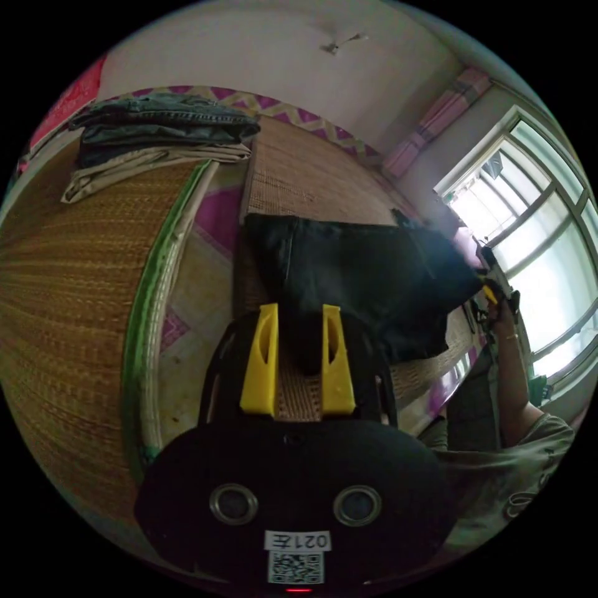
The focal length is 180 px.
The point at (217, 286) is at a depth of 7.8 inches.
Of the point at (427, 200) and the point at (388, 195), nearest the camera position is the point at (388, 195).
Seen from the camera, the point at (410, 202) lies at a depth of 57.1 inches.
The distance from the camera to the point at (183, 197) is 7.9 inches.
